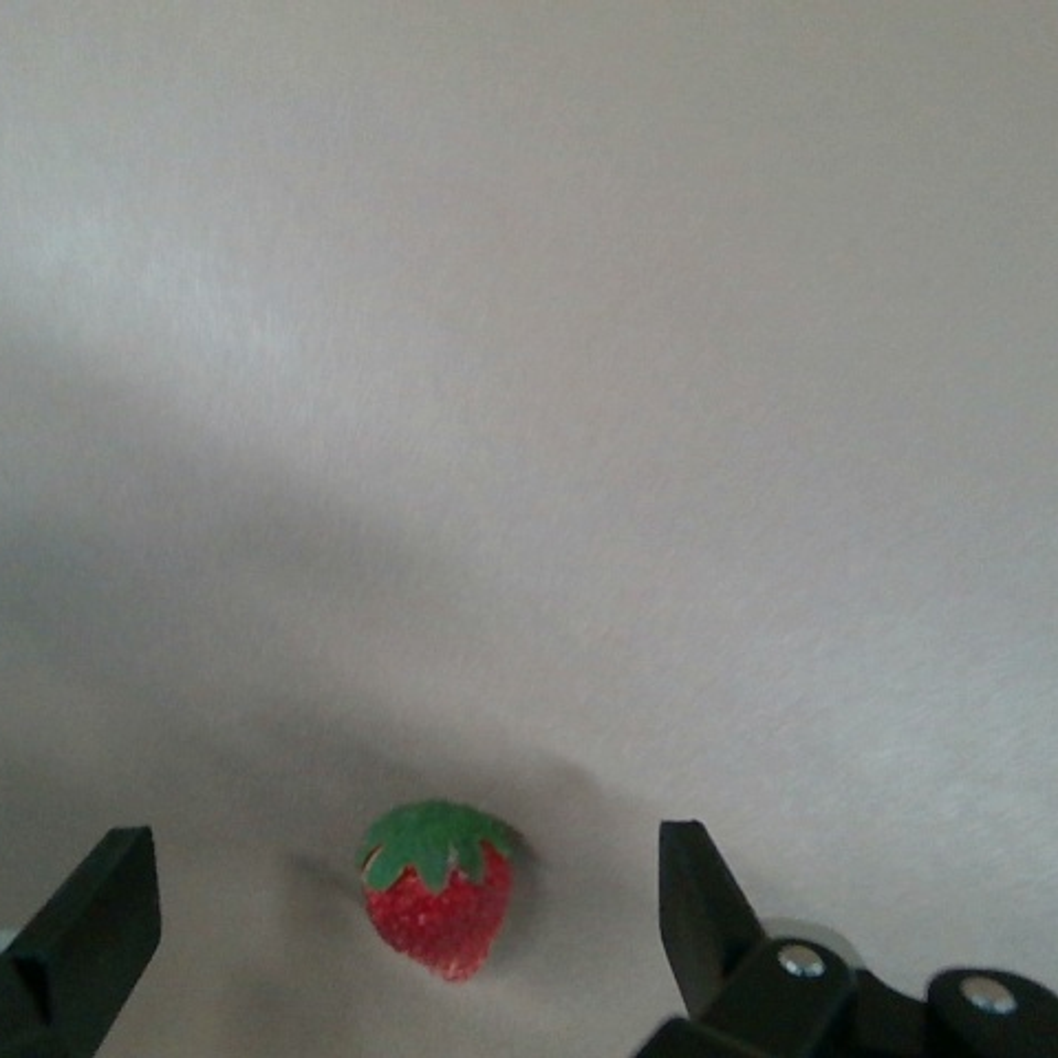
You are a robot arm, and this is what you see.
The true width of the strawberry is 32 mm.
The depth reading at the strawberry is 171 mm.
